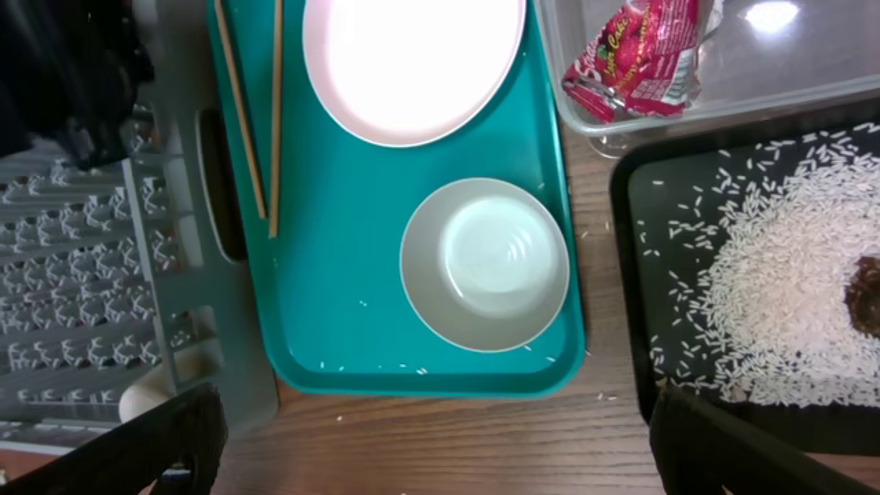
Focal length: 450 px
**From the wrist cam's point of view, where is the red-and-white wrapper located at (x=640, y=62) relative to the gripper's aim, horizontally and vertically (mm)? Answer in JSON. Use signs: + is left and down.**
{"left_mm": -101, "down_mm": -62}

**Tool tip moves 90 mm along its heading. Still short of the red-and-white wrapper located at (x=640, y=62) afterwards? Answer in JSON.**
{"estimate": true}

